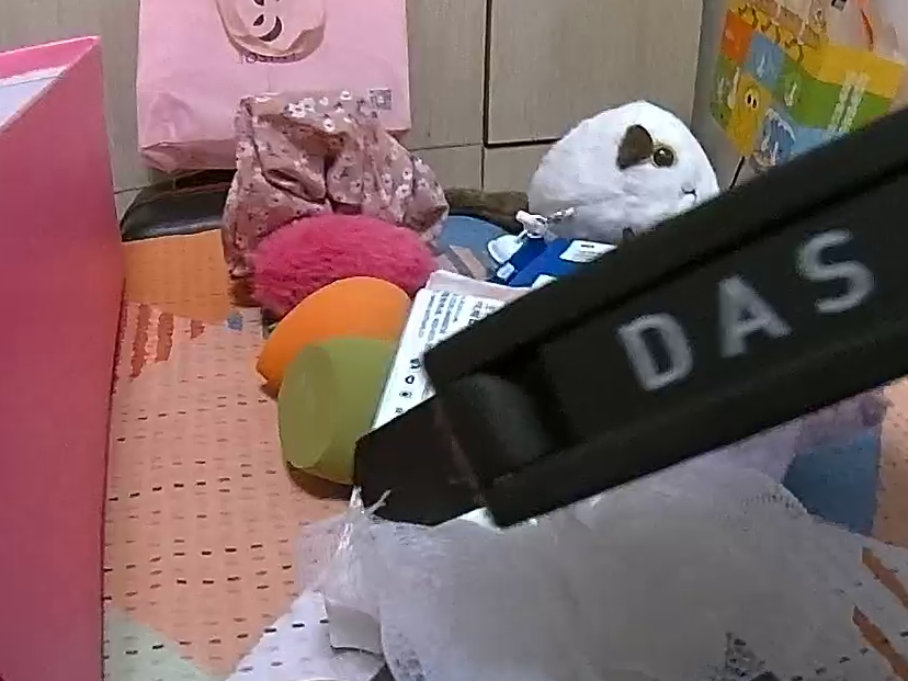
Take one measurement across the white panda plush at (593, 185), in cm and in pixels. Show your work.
Actual size ≈ 7.6 cm
Endpoints: (538, 213), (694, 135)
Size in pixels = √((694 - 538)² + (213 - 135)²) = 174 px
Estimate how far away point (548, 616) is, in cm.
13.0
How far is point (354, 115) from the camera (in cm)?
28.3
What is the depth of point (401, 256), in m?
0.292
